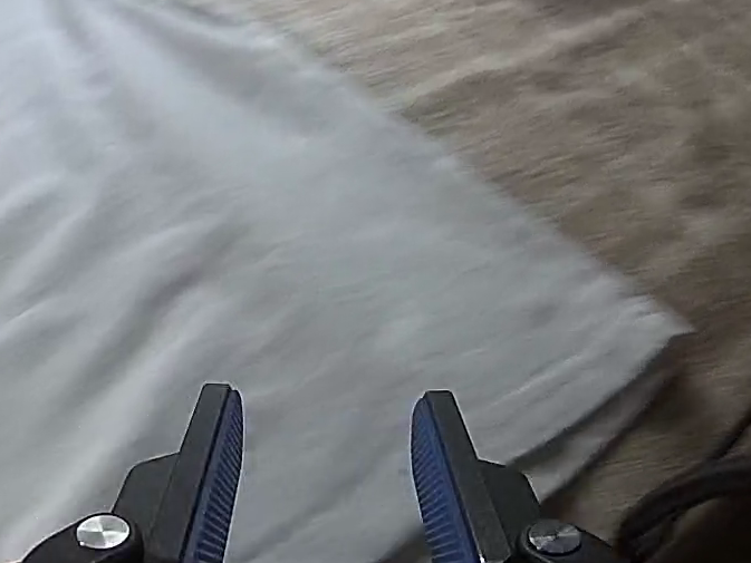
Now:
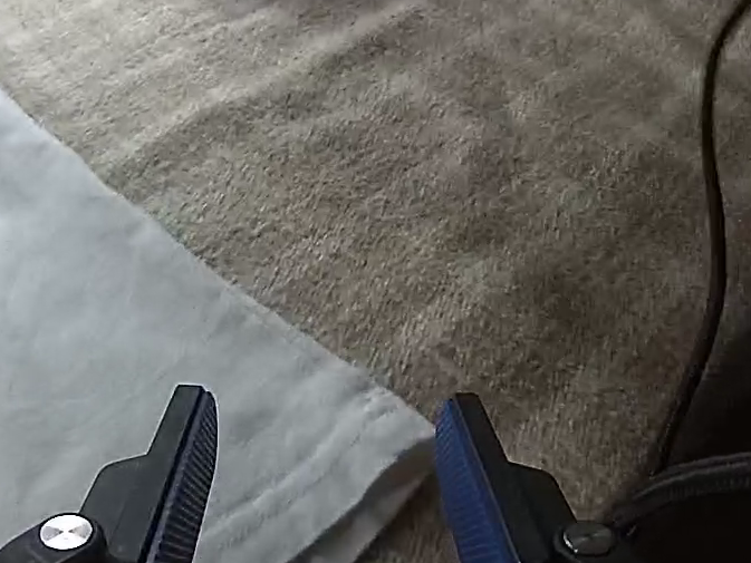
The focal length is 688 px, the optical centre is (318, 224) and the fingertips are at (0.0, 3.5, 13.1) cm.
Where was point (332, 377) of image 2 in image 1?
[611, 282]
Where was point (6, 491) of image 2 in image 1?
[342, 348]
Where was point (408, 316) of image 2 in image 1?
[656, 250]
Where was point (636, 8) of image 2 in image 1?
out of view
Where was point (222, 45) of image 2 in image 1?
[479, 23]
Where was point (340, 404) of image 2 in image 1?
[618, 302]
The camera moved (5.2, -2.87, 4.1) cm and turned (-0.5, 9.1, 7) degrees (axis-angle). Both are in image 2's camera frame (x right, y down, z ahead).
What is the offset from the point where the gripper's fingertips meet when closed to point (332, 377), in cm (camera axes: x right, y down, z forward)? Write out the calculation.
Match in image 1: (611, 282)
Lens distortion: too large to triangulate
Depth: about 16.3 cm
Right of the camera = (x - centre x) * depth / focal length = (332 - 318) * 16.3 / 688 = 0.3 cm
Down from the camera = (y - centre y) * depth / focal length = (377 - 224) * 16.3 / 688 = 3.6 cm
From the fingertips = (right, down, depth) - fingertips = (0.3, 3.6, 16.3) - (0.0, 3.5, 13.1) = (0.3, 0.1, 3.2) cm
Is that point where the fingertips would close? no
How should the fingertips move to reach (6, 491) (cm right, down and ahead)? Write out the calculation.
Match in image 1: (342, 348)
Lens distortion: too large to triangulate
Depth: about 13.8 cm
Right of the camera: about -7.2 cm
Down from the camera: about 6.1 cm
From the fingertips = (right, down, depth) - fingertips = (-7.2, 6.1, 13.8) - (0.0, 3.5, 13.1) = (-7.2, 2.6, 0.7) cm
Is that point where the fingertips would close? no
